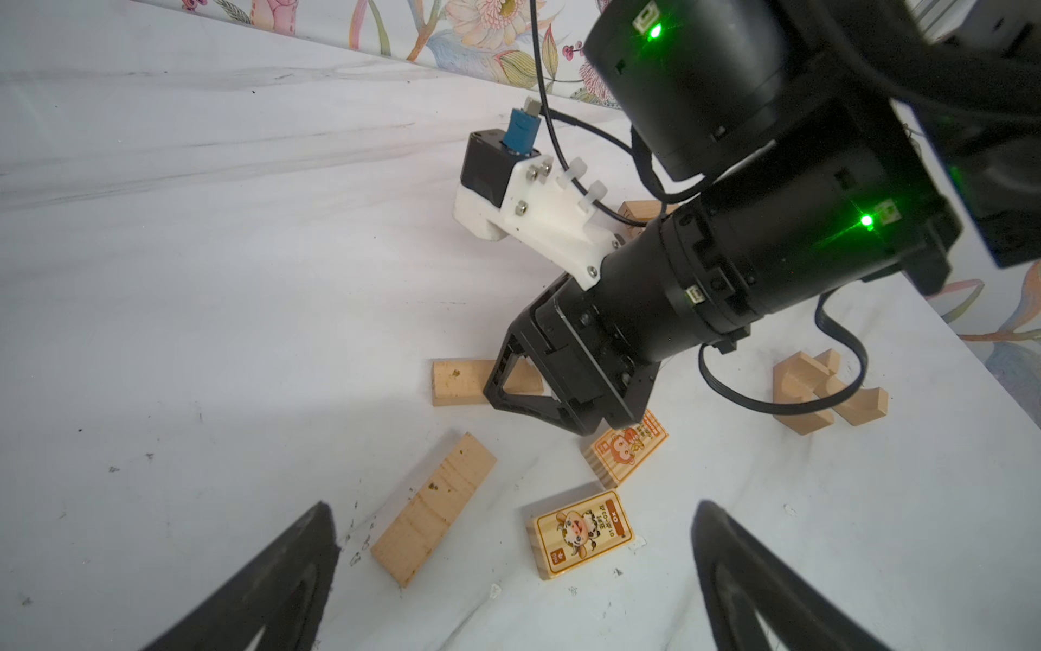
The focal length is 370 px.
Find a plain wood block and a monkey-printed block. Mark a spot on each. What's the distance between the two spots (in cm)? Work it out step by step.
Plain wood block: at (417, 530), depth ≈ 19.1 cm
Monkey-printed block: at (572, 534), depth ≈ 21.1 cm
Offset across the image ≈ 8.5 cm
Depth offset = 21.1 − 19.1 = 2.0 cm
Straight-line distance = √(offset across the image² + depth offset²) = √(8.5² + 2.0²) = 8.7 cm
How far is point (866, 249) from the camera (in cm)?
11.8
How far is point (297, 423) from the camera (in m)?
0.214
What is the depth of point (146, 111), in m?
0.304
